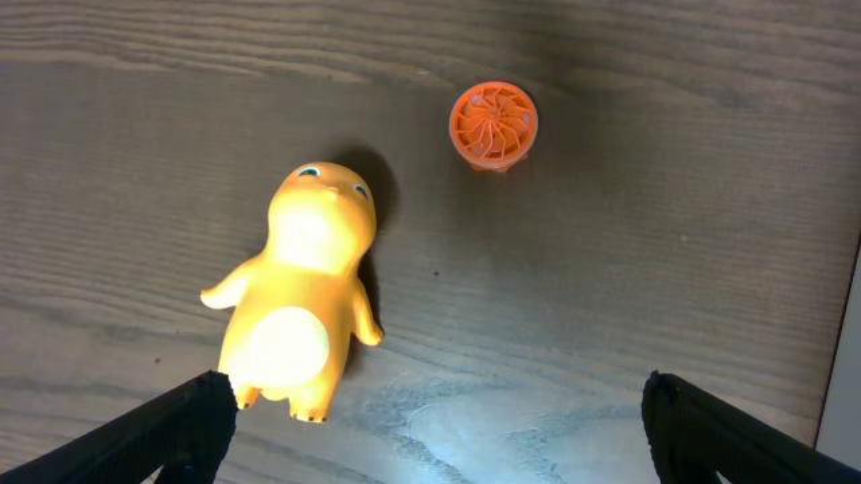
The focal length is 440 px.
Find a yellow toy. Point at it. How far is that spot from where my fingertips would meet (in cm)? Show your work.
Where the fingertips would meet: at (429, 397), depth ≈ 9.5 cm
Yellow toy: at (293, 289), depth ≈ 22.6 cm
Ahead = object depth − fingertip depth = 22.6 − 9.5 = 13.1 cm
Right of the fingertips ≈ -7.2 cm
Down from the fingertips ≈ -0.9 cm
Distance = √(ahead² + right² + down²) = √(13.1² + (-7.2)² + (-0.9)²) = 15.0 cm
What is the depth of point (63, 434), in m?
0.303
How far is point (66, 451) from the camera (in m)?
0.062
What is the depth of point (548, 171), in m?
0.271
